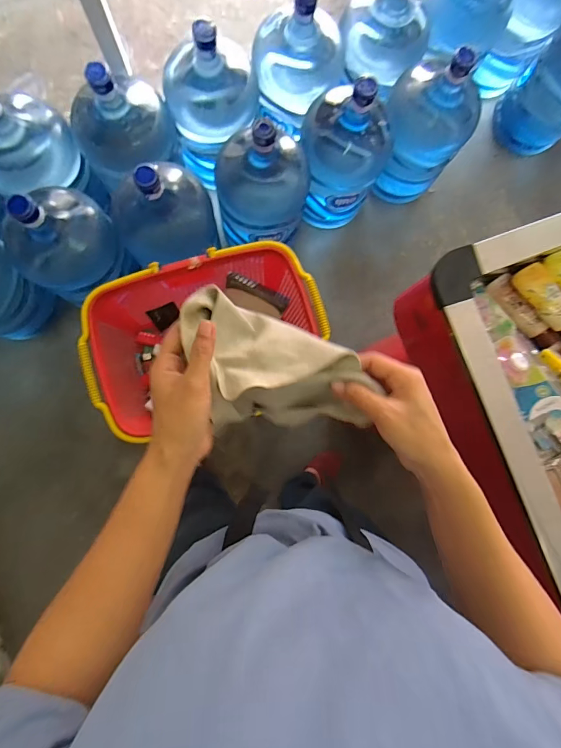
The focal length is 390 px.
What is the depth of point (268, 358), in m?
0.36
